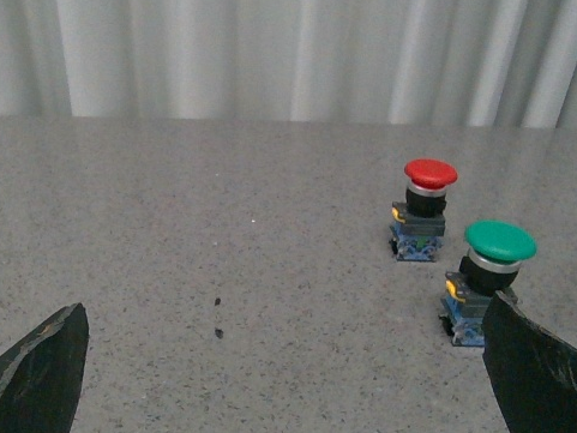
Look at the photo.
Planning a pinch grasp on the green button at 496,240: how wide is it?
Answer: 0.036 m
What is the true 3D distance from the red button at 432,174 to the green button at 496,240?
Answer: 0.092 m
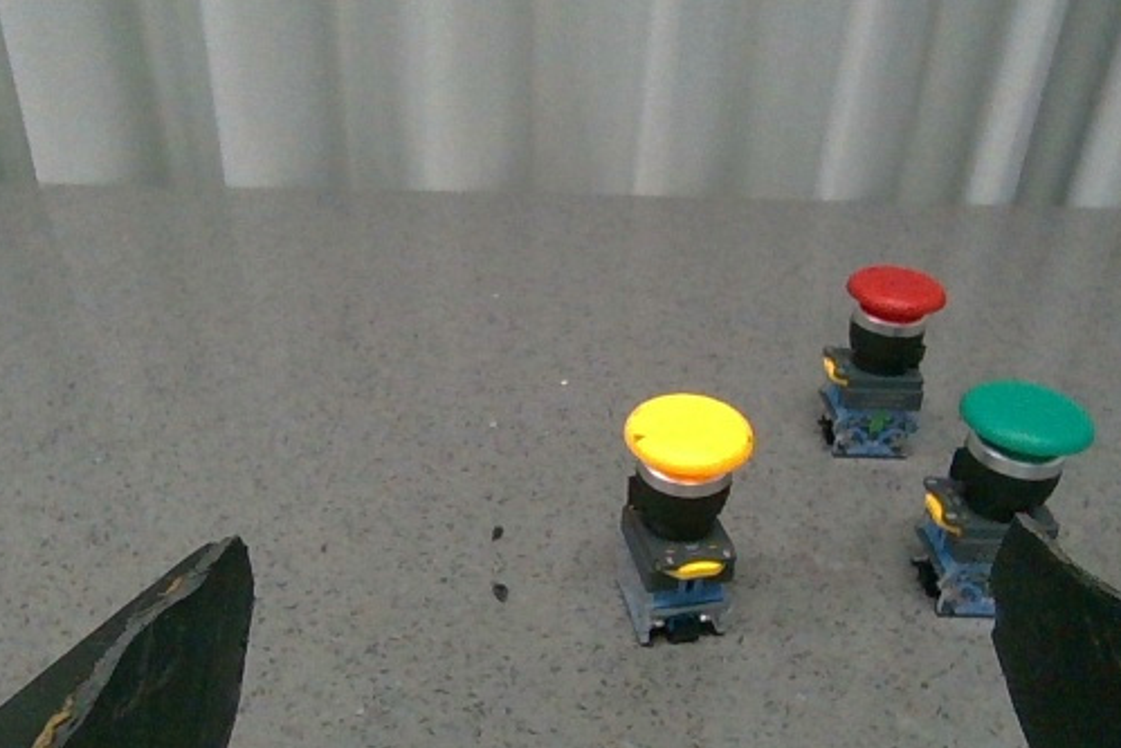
Planning a pinch grasp on the yellow cap at 693,436: how wide is it?
Answer: 0.038 m
What is the true 3D distance from the green button at 1023,418 to the yellow cap at 693,436?
Answer: 0.104 m
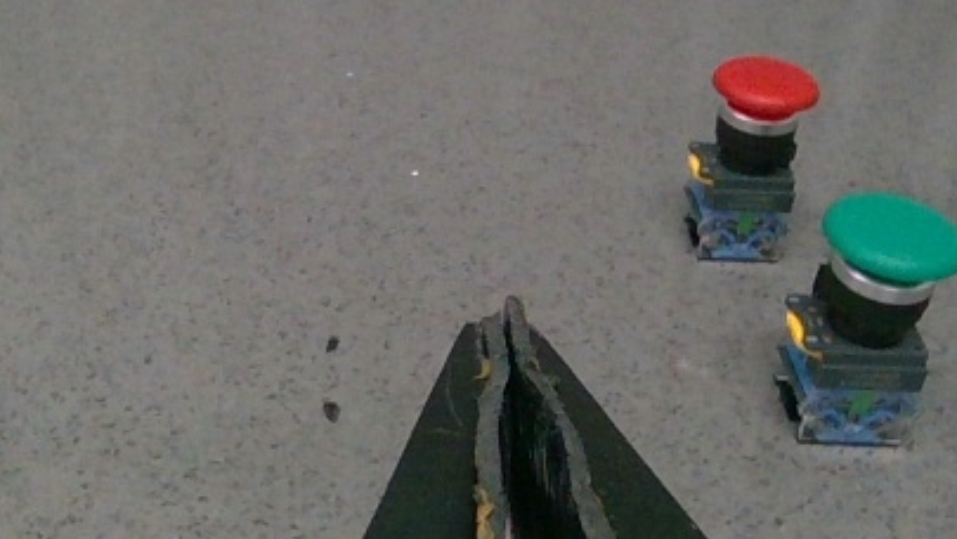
What is the true 3D distance from the green button at 894,239 to the red button at 771,91?
Answer: 0.093 m
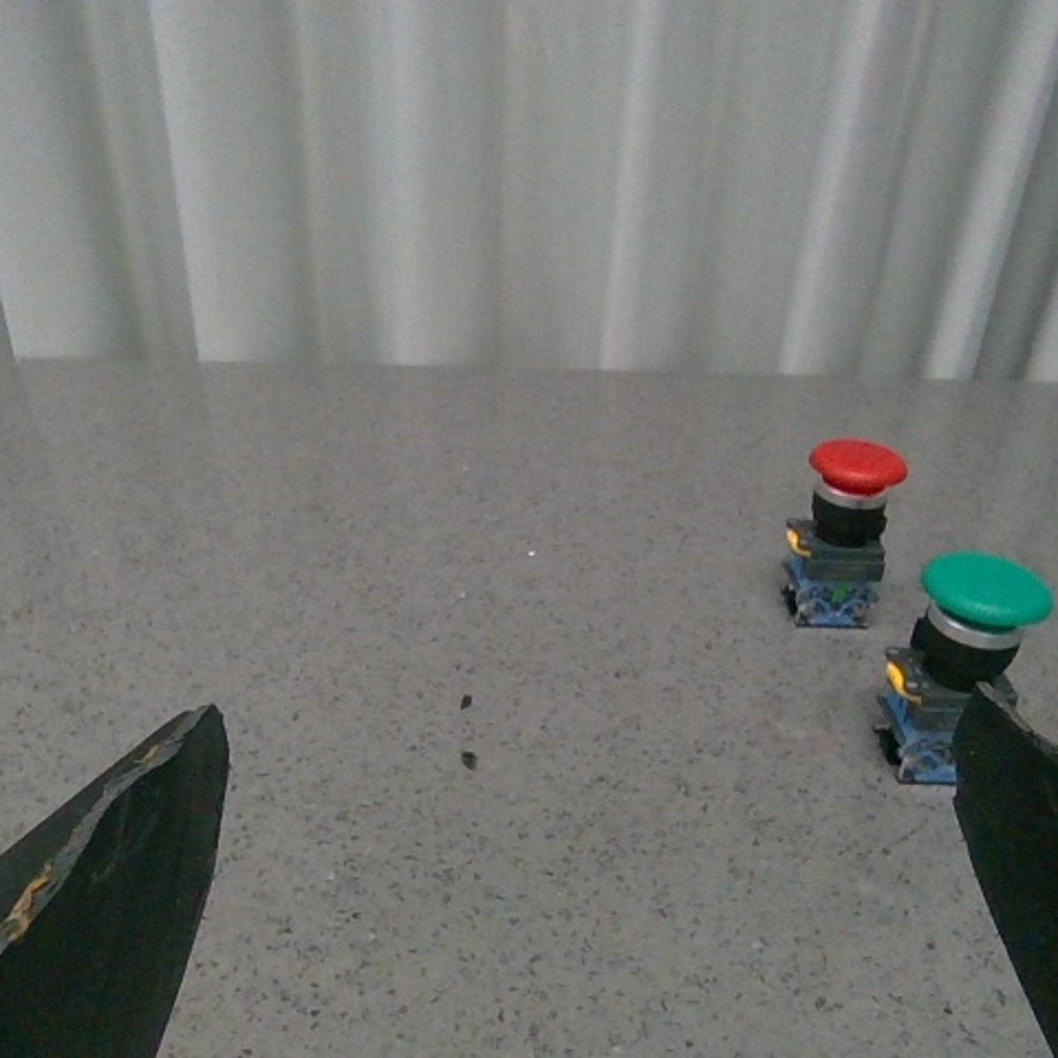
What is the true 3D distance from the green button at 984,589 to the red button at 860,468?
Answer: 0.092 m
